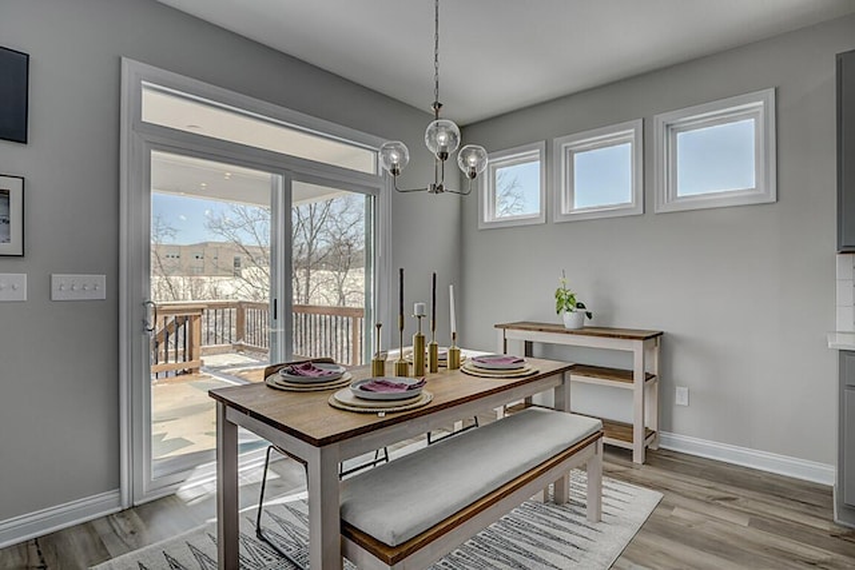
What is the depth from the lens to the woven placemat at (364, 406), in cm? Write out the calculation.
Opposite edges: (328, 400), (429, 403)
Actual size parallel to the image plane ≈ 35.2 cm
Size in pixels = sqrt((429 - 328)^2 + (403 - 400)^2) = 101 px
Focal length ≈ 460 px
Distance from the camera = focal length * actual size / size in pixels = 460 * 35.2 / 101 = 160.3 cm
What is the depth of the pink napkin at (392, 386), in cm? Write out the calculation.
Opposite edges: (358, 385), (425, 383)
Actual size parallel to the image plane ≈ 25.3 cm
Size in pixels = sqrt((425 - 358)^2 + (385 - 383)^2) = 67 px
Distance from the camera = focal length * actual size / size in pixels = 460 * 25.3 / 67 = 173.7 cm
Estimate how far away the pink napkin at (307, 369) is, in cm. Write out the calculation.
Opposite edges: (282, 370), (333, 370)
Actual size parallel to the image plane ≈ 22.6 cm
Size in pixels = 333 - 282 = 51 px
Distance from the camera = focal length * actual size / size in pixels = 460 * 22.6 / 51 = 203.8 cm
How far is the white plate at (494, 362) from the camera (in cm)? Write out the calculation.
Opposite edges: (470, 362), (525, 362)
Actual size parallel to the image plane ≈ 27.1 cm
Size in pixels = 525 - 470 = 55 px
Distance from the camera = focal length * actual size / size in pixels = 460 * 27.1 / 55 = 226.7 cm
